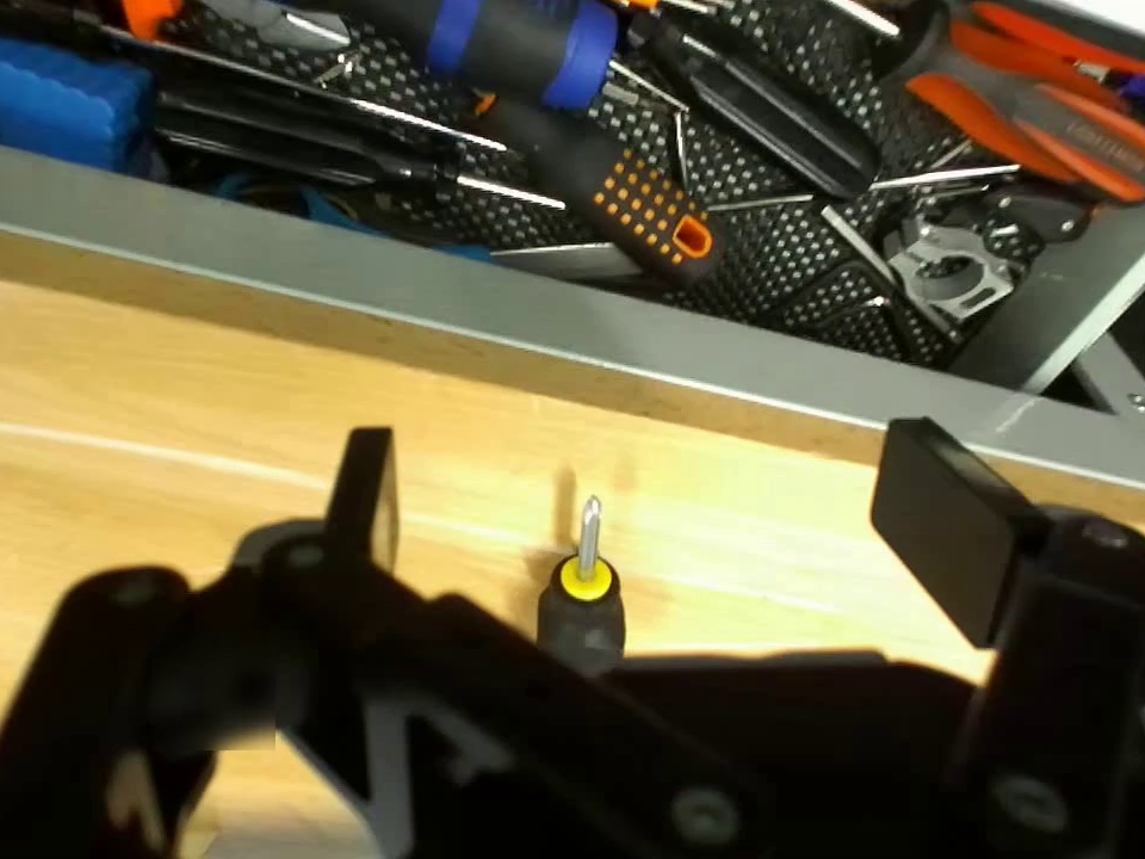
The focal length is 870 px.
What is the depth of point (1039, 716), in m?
0.08
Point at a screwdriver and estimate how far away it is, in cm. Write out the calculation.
Location: (633, 204)
Edge pixels: (494, 97), (715, 268)
Size in pixels = sqrt((715 - 494)^2 + (268 - 97)^2) = 279 px
Physical size: about 9.6 cm
Depth = focal length * physical size / size in pixels = 870 * 9.6 / 279 = 29.9 cm
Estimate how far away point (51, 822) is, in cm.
7.2
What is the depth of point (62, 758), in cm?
7.8
